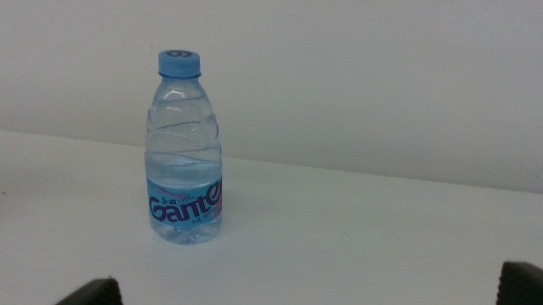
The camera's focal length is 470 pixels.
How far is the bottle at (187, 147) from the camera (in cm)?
38.1
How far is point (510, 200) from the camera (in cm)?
57.9
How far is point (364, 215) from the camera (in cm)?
51.6
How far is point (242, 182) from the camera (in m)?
0.555
